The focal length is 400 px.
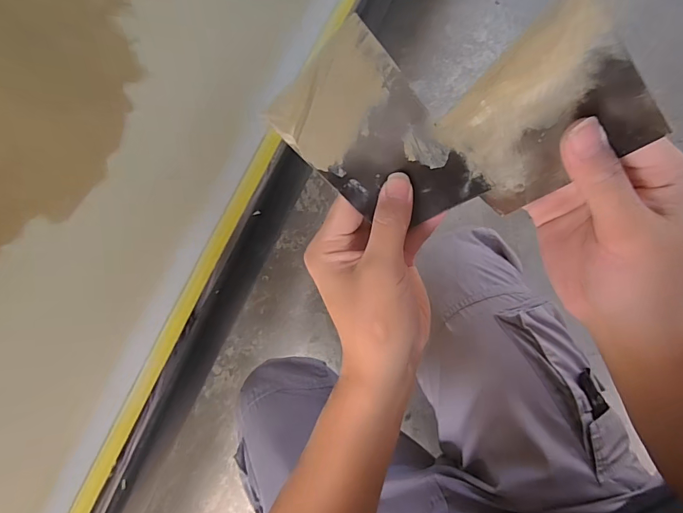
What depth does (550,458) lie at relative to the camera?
0.390m

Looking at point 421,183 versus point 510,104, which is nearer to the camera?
point 510,104

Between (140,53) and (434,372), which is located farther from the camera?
(434,372)

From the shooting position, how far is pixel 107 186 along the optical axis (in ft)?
0.867

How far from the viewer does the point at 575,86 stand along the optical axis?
0.532 feet

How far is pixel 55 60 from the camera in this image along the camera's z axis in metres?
0.207

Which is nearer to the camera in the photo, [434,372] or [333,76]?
[333,76]

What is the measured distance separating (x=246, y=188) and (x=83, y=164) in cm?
19.0

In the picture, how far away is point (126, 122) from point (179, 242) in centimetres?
13.4

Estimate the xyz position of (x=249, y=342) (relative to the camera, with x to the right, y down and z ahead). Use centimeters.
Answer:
(-18.1, 17.5, 86.2)

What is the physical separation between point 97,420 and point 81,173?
0.776 feet

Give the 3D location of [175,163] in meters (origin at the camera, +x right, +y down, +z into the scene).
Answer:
(-0.122, -0.071, 0.320)

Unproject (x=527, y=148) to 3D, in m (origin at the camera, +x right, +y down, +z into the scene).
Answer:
(0.101, -0.058, 0.205)

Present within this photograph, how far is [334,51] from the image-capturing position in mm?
218

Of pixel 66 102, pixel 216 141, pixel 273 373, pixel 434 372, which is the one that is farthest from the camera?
pixel 273 373

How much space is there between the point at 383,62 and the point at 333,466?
0.849 feet

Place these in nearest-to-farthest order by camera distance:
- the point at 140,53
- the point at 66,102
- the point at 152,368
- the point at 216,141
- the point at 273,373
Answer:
the point at 66,102
the point at 140,53
the point at 216,141
the point at 152,368
the point at 273,373

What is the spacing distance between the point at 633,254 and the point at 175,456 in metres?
0.880

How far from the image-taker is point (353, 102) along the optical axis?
230 mm

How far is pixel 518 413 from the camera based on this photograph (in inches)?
15.96

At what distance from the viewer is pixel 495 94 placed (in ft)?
0.631

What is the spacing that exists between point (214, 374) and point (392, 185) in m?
0.727

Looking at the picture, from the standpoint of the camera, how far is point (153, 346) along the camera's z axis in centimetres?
40.0
